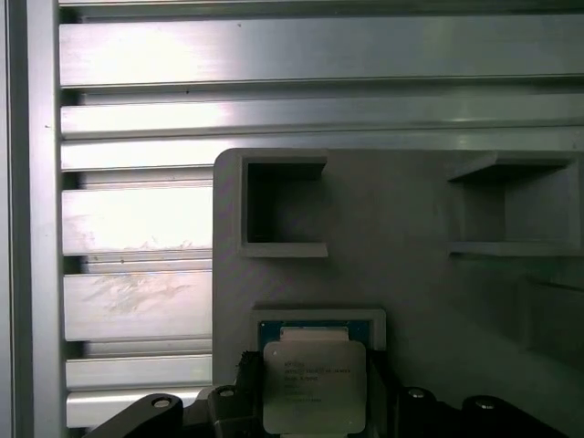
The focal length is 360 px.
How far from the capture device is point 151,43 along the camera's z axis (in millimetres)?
172

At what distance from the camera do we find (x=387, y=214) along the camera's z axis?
16.6cm

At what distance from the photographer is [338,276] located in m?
0.165

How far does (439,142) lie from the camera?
17.4cm

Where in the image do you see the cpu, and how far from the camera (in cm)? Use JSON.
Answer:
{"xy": [314, 383], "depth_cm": 14.7}

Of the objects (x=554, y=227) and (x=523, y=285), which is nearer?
(x=554, y=227)

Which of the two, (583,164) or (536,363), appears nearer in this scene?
(583,164)

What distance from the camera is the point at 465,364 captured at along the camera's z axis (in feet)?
0.541

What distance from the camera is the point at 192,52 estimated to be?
17.2 centimetres

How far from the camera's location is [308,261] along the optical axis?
16.5cm

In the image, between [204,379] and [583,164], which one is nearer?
[583,164]

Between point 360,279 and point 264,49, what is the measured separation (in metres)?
0.118

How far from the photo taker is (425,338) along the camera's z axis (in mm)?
165

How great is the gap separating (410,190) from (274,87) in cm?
8.1

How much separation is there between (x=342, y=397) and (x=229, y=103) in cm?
14.0

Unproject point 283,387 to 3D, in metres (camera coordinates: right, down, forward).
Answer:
(-0.003, 0.067, 0.147)

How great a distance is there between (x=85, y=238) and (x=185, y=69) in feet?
0.306

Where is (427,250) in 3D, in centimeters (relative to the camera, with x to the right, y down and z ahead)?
(6.3, 1.2, 16.6)
